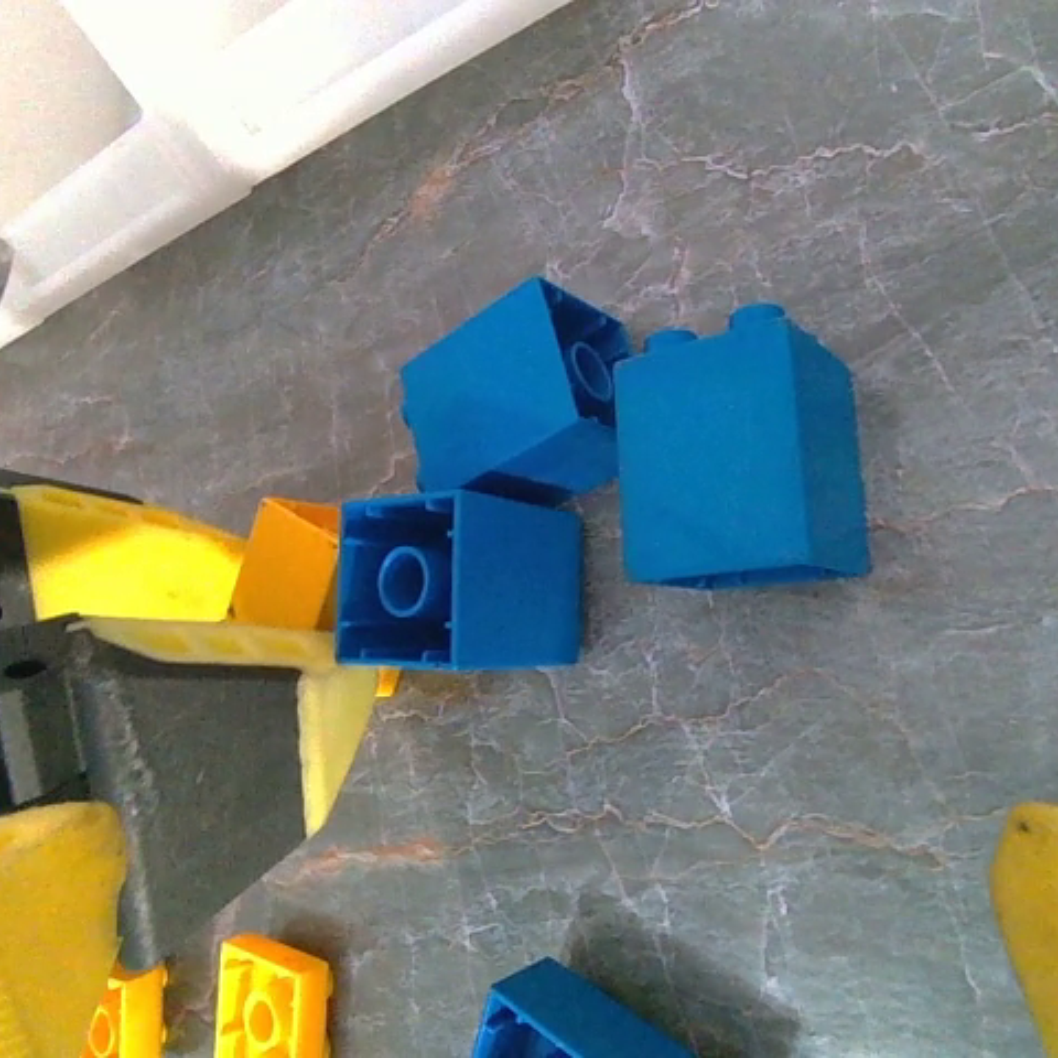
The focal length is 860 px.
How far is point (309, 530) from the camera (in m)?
0.193
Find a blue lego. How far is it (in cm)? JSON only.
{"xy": [737, 419], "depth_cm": 13.4}
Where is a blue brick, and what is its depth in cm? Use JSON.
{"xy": [508, 402], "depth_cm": 16.2}
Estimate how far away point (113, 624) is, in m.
0.147
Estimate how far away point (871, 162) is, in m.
0.159
